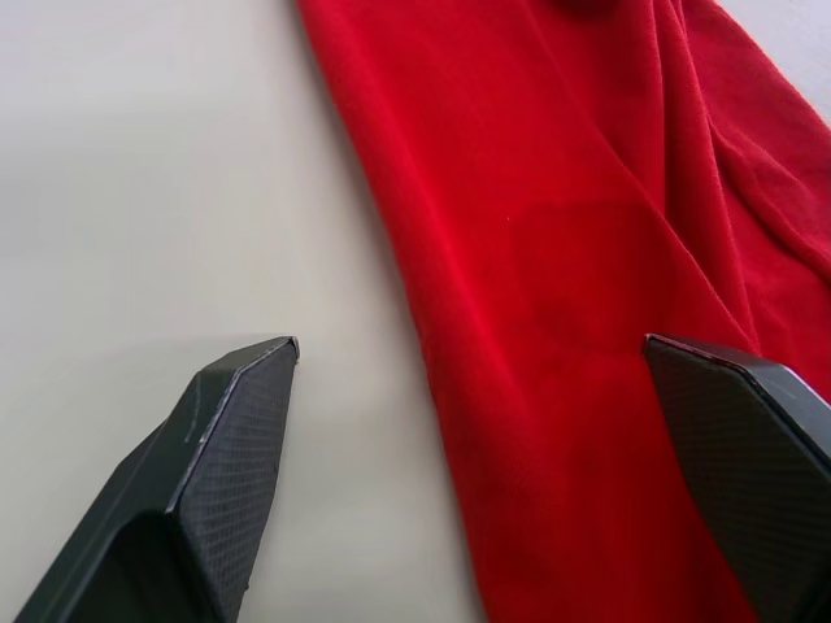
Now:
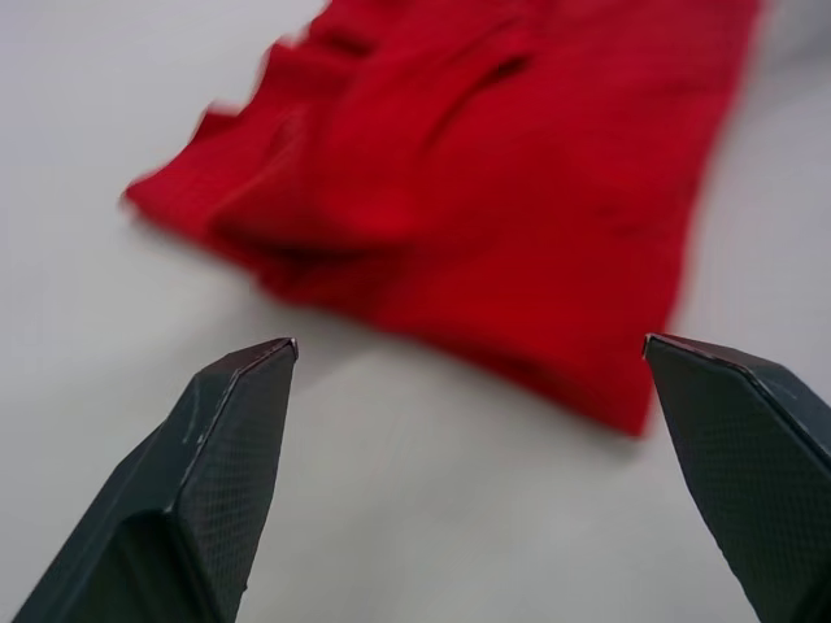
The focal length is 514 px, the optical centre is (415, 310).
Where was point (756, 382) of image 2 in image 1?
on the gripper
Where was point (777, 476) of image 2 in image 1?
on the gripper
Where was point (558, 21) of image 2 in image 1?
[515, 33]
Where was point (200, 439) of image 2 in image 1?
on the gripper
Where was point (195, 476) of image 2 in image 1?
on the gripper
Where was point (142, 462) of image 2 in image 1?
on the gripper
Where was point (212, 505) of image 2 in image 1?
on the gripper
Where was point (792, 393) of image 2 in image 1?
on the gripper
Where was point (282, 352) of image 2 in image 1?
on the gripper
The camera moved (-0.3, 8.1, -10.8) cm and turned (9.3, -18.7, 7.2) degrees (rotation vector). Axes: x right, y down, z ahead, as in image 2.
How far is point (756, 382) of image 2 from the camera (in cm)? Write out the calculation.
Same point in image 1: it moves with the camera, so can't triangulate
Depth by eye ≈ 6.9 cm
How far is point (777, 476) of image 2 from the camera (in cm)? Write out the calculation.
Same point in image 1: it moves with the camera, so can't triangulate
Depth by eye ≈ 6.4 cm
